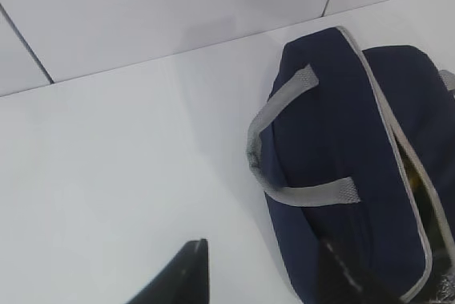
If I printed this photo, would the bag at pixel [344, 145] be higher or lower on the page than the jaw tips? higher
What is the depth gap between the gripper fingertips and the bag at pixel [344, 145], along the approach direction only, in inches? 6.3
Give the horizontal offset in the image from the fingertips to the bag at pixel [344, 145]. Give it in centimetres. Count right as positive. 5.8
